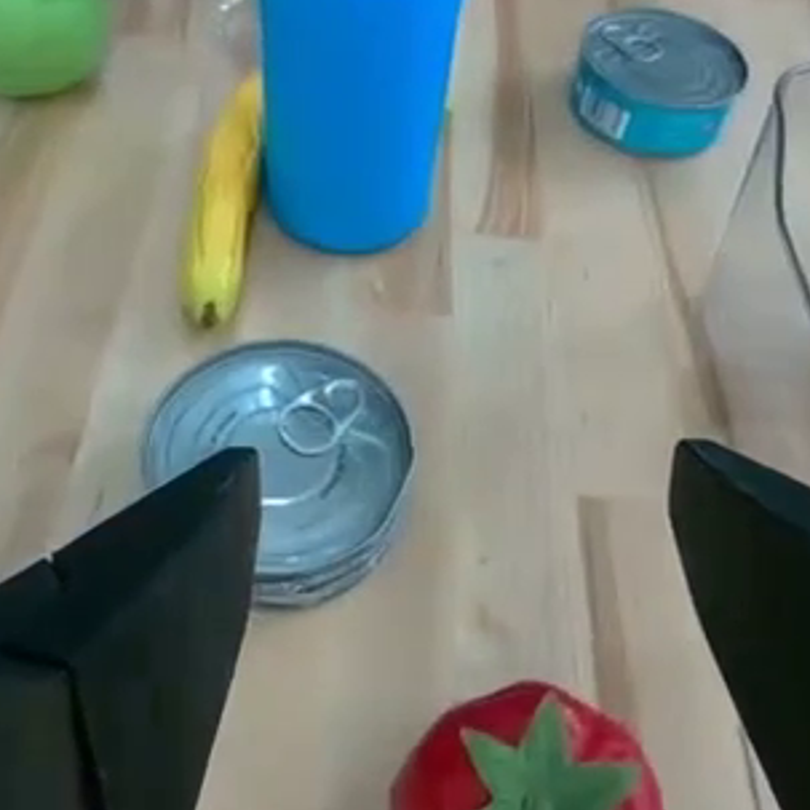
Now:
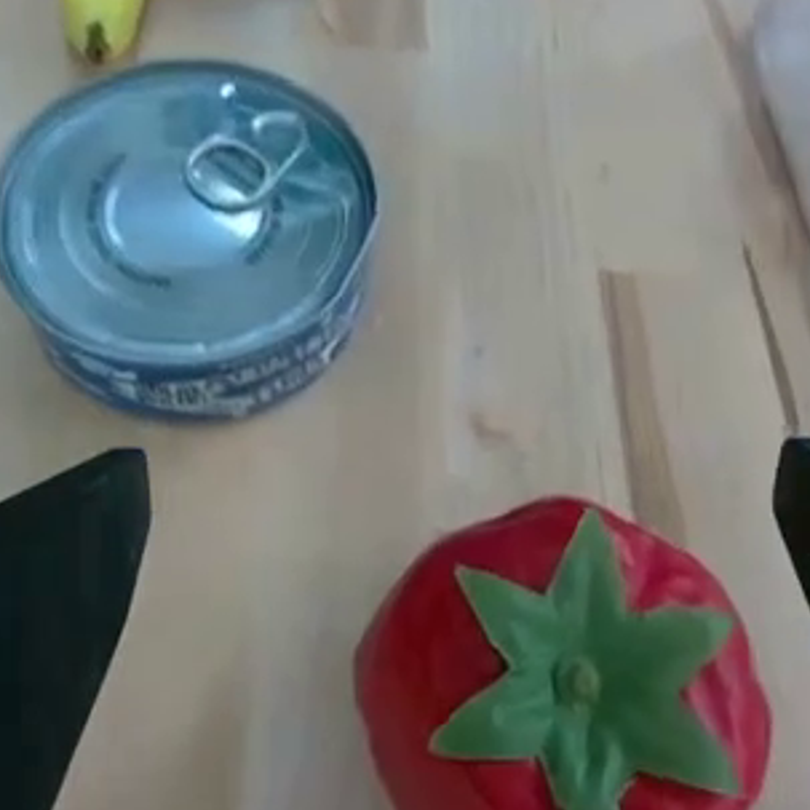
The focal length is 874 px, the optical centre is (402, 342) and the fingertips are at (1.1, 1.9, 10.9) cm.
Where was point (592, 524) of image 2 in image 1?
[551, 701]
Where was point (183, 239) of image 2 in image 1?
[277, 478]
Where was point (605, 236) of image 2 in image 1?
[583, 470]
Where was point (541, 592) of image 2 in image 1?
[515, 747]
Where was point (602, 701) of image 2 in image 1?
out of view
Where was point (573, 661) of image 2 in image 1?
[535, 797]
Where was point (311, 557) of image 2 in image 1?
[361, 708]
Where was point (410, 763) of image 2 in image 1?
out of view
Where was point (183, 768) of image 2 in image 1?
out of view
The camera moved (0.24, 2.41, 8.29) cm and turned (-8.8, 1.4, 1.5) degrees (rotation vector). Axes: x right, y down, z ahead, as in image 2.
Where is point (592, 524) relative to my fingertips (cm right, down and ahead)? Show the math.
Match in image 1: (551, 701)
Lens distortion: small
Corrected for the turn = (551, 701) rotated by (8.8, -1.4, -1.5) degrees = (530, 548)
Shift in x = 530 - 592 = -62 px
Pixels from centre = 530 - 402 = 128 px
Depth = (focal length * move right - pixels from centre * move ahead) / shift = (874 * 0.24 - 128 * 8.29) / (-62) = (209.76 - 1061.12) / (-62) = -851.36 / (-62) = 13.7 cm
Right of the camera = (x - centre x) * depth / focal length = (592 - 402) * 13.7 / 874 = 3.0 cm
Down from the camera = (y - centre y) * depth / focal length = (524 - 342) * 13.7 / 874 = 2.9 cm
Offset = (right, down, depth) - fingertips = (3.0, 2.9, 13.7) - (1.1, 1.9, 10.9) = (1.9, 1.0, 2.8) cm
If I closed now, would that point be between the fingertips? no
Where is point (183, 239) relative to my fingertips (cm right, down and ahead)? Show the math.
Match in image 1: (277, 478)
Lens distortion: small
Corrected for the turn = (277, 478) rotated by (8.8, -1.4, -1.5) degrees = (259, 346)
Shift in y = 346 - 239 = 107 px
Pixels from centre = 346 - 342 = 4 px
Depth = (focal length * move down - pixels from centre * move ahead) / shift = (874 * 2.41 - 4 * 8.29) / 107 = (2106.34 - 33.16) / 107 = 2073.18 / 107 = 19.4 cm
Right of the camera = (x - centre x) * depth / focal length = (183 - 402) * 19.4 / 874 = -4.9 cm
Down from the camera = (y - centre y) * depth / focal length = (239 - 342) * 19.4 / 874 = -2.3 cm
Offset = (right, down, depth) - fingertips = (-4.9, -2.3, 19.4) - (1.1, 1.9, 10.9) = (-6.0, -4.2, 8.5) cm
If I closed now, would that point be between the fingertips? no
